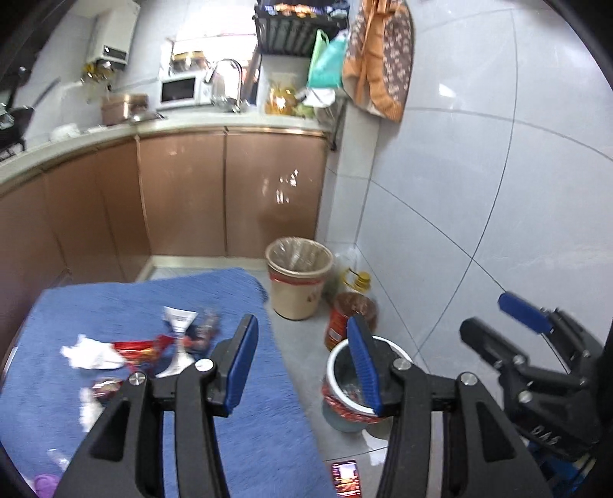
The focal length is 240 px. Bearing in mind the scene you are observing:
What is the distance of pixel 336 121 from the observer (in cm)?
80.6

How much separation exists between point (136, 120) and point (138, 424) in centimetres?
120.3

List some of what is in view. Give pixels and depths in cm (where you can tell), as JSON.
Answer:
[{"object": "oil bottle", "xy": [338, 323], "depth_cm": 80.5}, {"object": "phone", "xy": [346, 478]}, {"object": "cloth-covered table", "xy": [249, 413], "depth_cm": 25.0}]

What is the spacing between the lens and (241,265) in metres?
1.260

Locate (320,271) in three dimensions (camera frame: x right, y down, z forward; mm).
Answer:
(60, 50, 871)

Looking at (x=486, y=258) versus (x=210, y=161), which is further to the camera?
(x=210, y=161)

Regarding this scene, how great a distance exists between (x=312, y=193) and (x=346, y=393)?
87.2 cm

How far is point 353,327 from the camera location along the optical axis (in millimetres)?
109

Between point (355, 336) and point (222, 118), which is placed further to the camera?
point (222, 118)

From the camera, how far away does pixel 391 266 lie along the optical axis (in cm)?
74.3

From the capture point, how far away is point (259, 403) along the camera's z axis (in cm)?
26.5

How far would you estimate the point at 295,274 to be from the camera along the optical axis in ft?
2.783

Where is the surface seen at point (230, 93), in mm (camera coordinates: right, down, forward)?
(-471, -1057, 1184)

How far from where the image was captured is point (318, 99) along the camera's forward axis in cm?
67.6

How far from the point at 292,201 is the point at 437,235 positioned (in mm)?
739

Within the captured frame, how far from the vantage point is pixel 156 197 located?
3.181ft

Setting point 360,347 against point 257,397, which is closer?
point 360,347

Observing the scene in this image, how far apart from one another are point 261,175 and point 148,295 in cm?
77.4
